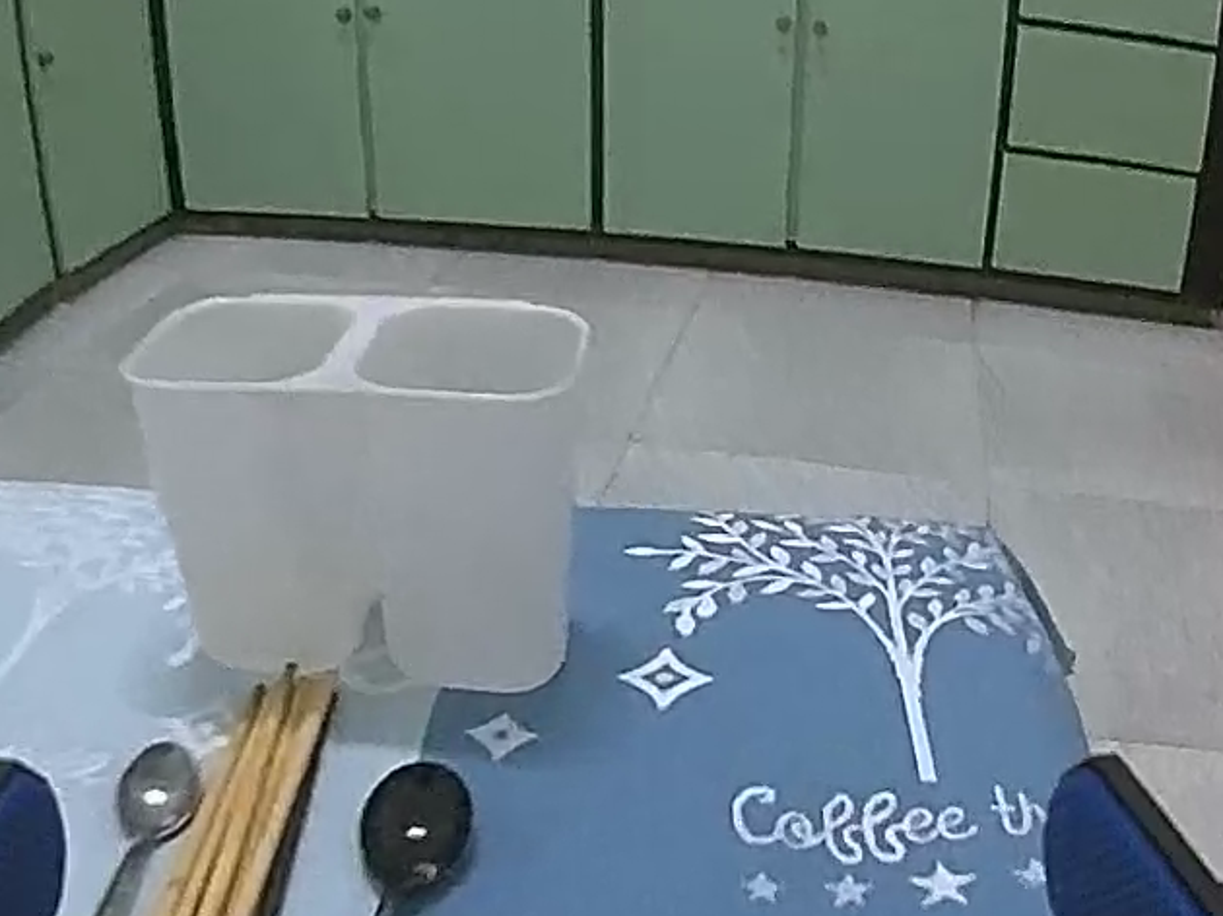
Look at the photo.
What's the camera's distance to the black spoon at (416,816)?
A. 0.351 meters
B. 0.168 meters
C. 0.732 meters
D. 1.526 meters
A. 0.351 meters
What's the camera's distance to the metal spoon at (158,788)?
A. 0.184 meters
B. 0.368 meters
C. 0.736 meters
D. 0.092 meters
B. 0.368 meters
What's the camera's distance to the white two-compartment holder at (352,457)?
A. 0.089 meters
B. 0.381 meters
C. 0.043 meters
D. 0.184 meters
B. 0.381 meters
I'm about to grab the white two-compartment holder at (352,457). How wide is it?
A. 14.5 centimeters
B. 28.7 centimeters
A. 14.5 centimeters
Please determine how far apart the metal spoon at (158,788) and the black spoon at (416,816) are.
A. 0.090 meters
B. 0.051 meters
A. 0.090 meters
